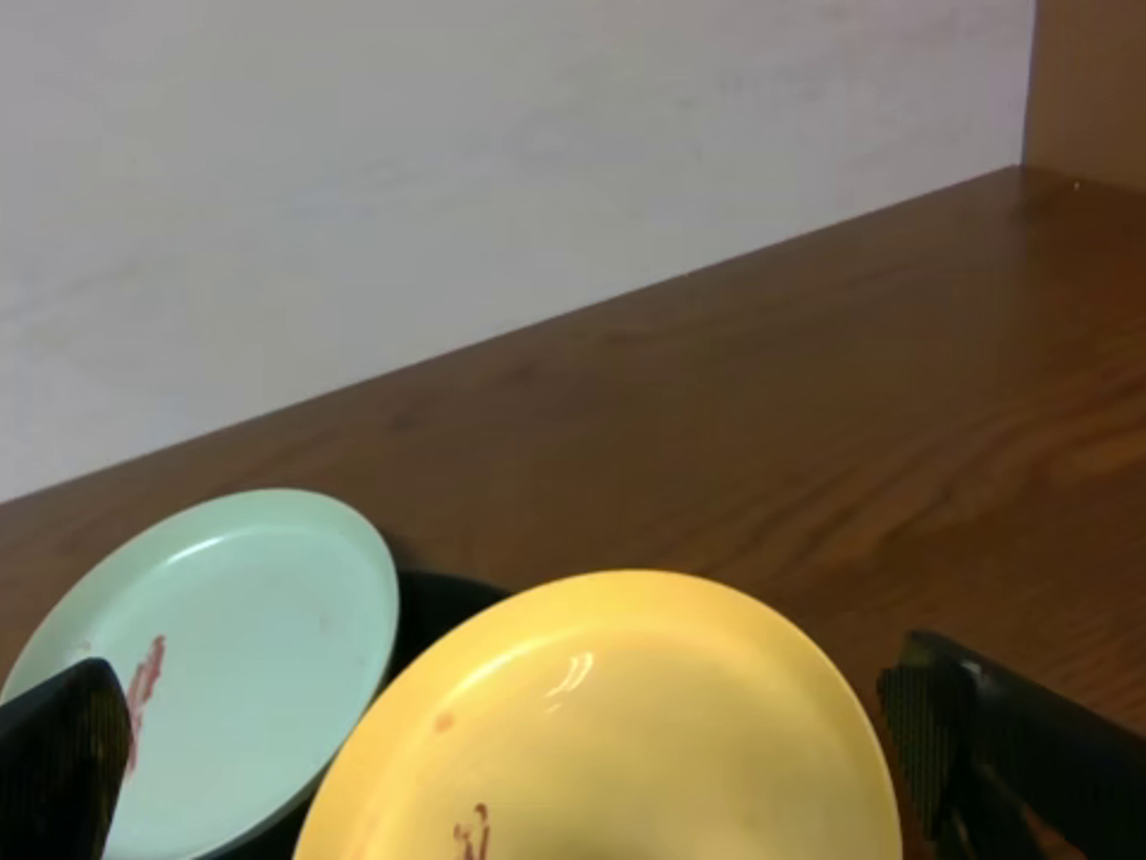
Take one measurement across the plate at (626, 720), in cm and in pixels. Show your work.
Actual span: about 17.0 cm
Edge pixels: (366, 715), (865, 715)
Span in pixels = 865 - 366 = 499 px
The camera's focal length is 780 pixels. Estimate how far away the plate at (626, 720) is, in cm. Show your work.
Distance = focal length * actual span / span in pixels = 780 * 17.0 / 499 = 26.6 cm
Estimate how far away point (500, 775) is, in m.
0.267
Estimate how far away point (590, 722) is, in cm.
27.0
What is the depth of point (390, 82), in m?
0.533
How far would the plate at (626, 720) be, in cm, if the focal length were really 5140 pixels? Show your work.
Distance = focal length * actual span / span in pixels = 5140 * 17.0 / 499 = 175.1 cm
